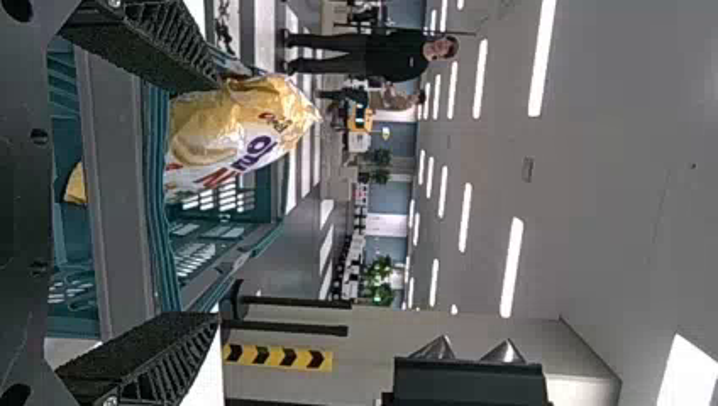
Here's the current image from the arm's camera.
Which one's further back, the spot at [263, 220] or the spot at [556, 286]?
1. the spot at [263, 220]
2. the spot at [556, 286]
2
How far does the camera sit from the spot at [339, 256]?
1. 13.91 m
2. 9.80 m
2
Quick check: how far is the spot at [339, 256] from the spot at [588, 58]?
1. 7.71 m
2. 2.85 m
3. 4.68 m
1
how much further back is the spot at [576, 148] compared to the spot at [668, 82]
1. 1.43 m
2. 0.94 m
3. 0.62 m
4. 2.16 m
2
What's the camera's distance to the spot at [588, 58]?
1. 1.93 m
2. 0.82 m
3. 2.96 m
4. 1.26 m
3
